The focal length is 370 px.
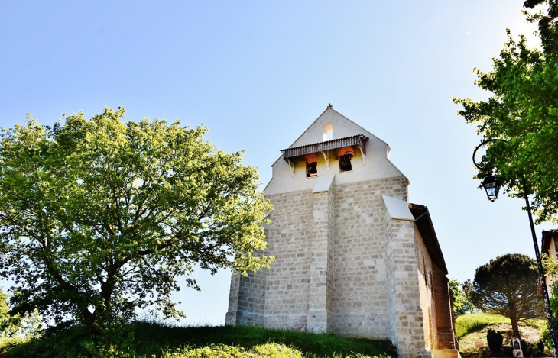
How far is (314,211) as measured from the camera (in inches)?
684

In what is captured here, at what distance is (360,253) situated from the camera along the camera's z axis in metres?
16.8

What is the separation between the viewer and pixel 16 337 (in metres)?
15.2

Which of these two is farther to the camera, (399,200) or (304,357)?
(399,200)

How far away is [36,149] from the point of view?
36.7 ft

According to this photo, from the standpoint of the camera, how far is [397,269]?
14.4 meters

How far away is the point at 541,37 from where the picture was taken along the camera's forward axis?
1050 cm

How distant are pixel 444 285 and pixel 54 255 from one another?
21.1 metres

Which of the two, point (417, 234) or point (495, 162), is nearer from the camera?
point (495, 162)

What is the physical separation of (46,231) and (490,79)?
1503 centimetres

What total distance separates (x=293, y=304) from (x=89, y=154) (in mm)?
10554

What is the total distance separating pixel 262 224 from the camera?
1845 cm

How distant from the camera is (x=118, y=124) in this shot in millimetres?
12094

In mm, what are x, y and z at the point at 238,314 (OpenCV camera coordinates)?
(-1735, 5773, 15812)

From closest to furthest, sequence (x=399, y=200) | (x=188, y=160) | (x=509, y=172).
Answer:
(x=509, y=172), (x=188, y=160), (x=399, y=200)

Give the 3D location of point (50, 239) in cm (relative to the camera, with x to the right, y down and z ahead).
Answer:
(-642, 170, 1049)

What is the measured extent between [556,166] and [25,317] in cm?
1529

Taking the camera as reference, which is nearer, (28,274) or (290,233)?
(28,274)

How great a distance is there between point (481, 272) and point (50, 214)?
118 ft

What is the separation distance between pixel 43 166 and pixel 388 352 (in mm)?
12946

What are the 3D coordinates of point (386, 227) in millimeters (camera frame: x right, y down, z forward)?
(4745, 2128, 16469)

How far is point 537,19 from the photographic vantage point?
10984 mm

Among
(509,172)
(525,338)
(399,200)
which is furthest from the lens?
(525,338)
